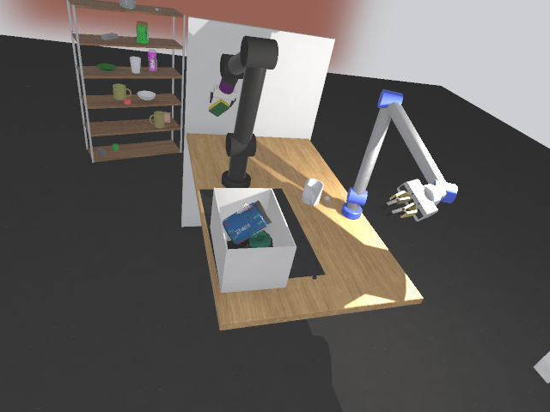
the jar at (247, 222) camera depth ... 1.0 meters
the surface at (208, 235) or the sponge at (219, 107) farther away ... the sponge at (219, 107)
the surface at (396, 301) vs the surface at (365, 182) farther ... the surface at (365, 182)
lens-to-mug at (311, 193) distance ... 1.5 meters
lens-to-surface at (499, 312) distance ... 2.1 meters
camera-to-surface at (395, 373) distance ... 1.7 meters
the surface at (375, 217) vs the surface at (192, 176) closest ... the surface at (192, 176)
